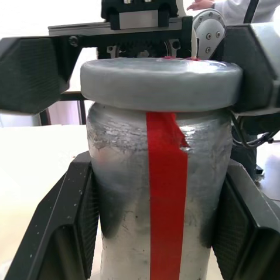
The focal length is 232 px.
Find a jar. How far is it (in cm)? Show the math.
Pixel: (156, 222)
Endpoints: (93, 169), (226, 169)
Size in the image = 226 - 93 = 133 px
True size ≈ 4.0 cm
Distance = focal length · true size / size in the image = 232 · 4.0 / 133 = 7.0 cm
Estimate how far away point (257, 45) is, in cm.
6.1
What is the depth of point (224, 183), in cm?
7.1
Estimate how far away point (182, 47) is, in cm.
12.4
